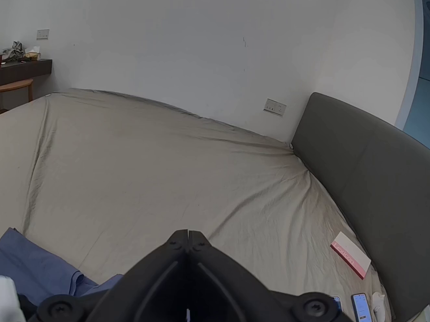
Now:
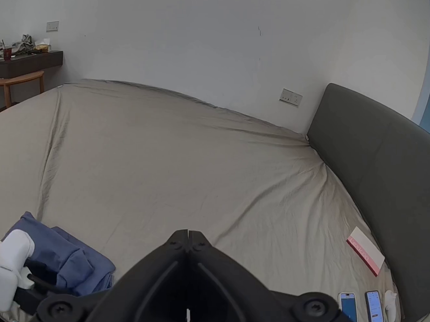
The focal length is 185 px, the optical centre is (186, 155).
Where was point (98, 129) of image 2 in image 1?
[85, 139]
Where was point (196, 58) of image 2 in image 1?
[181, 69]
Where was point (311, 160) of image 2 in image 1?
[295, 168]
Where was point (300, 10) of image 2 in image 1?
[285, 21]
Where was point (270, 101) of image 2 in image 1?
[254, 111]
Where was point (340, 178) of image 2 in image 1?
[324, 185]
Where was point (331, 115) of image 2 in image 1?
[314, 123]
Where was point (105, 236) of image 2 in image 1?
[89, 243]
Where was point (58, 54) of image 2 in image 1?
[47, 62]
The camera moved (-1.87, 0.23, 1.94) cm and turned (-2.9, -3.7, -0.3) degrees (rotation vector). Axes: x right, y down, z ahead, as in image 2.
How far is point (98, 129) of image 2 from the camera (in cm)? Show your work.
Match in image 1: (85, 139)
Lens distortion: too large to triangulate
Estimated depth ≈ 73.9 cm
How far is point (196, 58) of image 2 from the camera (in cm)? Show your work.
Match in image 1: (181, 69)
Lens distortion: too large to triangulate
Estimated depth ≈ 124.0 cm
